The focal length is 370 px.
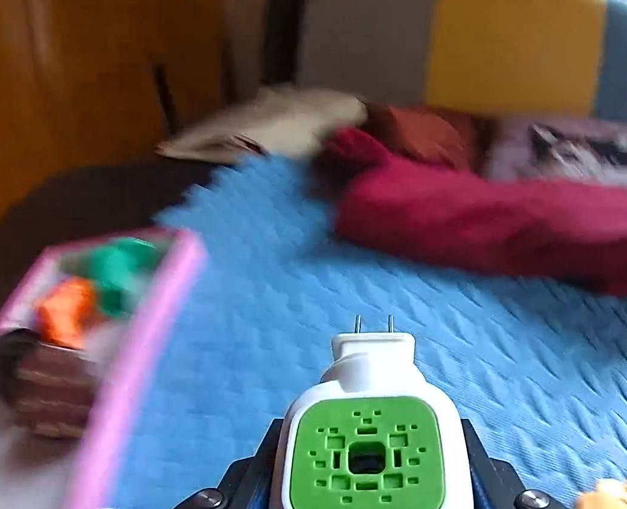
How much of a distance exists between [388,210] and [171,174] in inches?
15.71

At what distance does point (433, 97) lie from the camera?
79.3cm

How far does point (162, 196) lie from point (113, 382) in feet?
1.102

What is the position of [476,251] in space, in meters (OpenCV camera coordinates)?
(0.119, -0.005, 0.255)

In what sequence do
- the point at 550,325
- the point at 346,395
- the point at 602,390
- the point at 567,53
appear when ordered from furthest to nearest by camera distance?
the point at 567,53 > the point at 550,325 > the point at 602,390 > the point at 346,395

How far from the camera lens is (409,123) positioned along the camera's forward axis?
0.528 m

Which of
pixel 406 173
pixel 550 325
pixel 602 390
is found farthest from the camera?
pixel 406 173

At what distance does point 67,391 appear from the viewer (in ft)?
0.564

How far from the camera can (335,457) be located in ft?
0.251

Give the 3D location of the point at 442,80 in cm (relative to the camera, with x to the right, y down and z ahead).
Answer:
(27.9, -42.2, 76.2)

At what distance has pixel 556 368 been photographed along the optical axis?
0.187 m

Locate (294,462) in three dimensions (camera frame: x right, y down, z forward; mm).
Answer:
(-6, 47, 75)

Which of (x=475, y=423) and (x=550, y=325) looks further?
(x=550, y=325)

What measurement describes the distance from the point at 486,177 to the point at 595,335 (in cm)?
44.1

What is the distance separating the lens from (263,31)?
1.019 metres

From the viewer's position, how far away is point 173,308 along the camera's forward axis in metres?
0.258

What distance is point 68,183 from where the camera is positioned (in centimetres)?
68.0

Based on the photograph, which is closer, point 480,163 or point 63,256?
point 63,256

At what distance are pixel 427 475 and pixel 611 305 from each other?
25.8cm

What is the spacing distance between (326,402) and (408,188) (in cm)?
23.8

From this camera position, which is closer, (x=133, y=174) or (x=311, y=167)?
(x=311, y=167)

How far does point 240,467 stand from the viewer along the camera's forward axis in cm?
8.4

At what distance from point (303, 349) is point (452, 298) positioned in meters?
0.109
